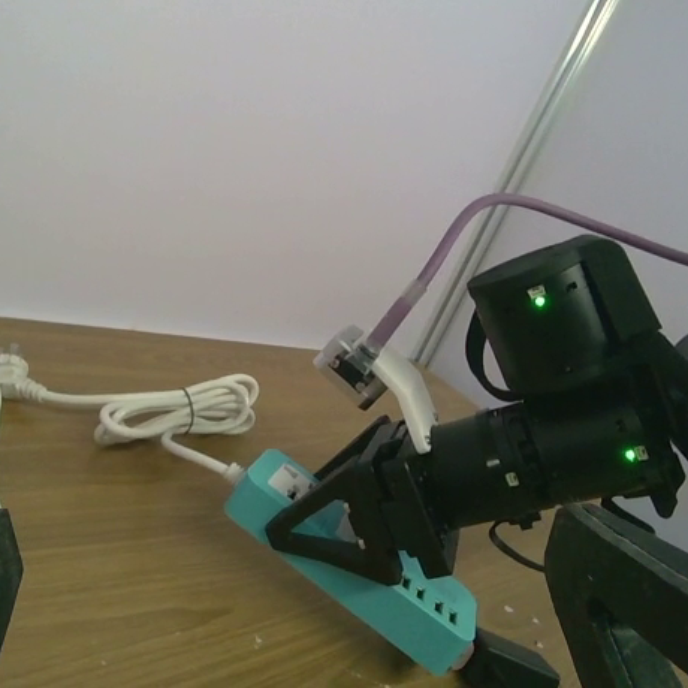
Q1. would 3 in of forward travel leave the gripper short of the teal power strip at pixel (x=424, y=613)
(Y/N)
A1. Y.

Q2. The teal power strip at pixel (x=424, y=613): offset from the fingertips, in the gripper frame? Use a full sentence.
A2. The TCP reaches the teal power strip at pixel (x=424, y=613) after a tool-frame translation of 8.0 cm right, 20.5 cm down and 15.3 cm forward.

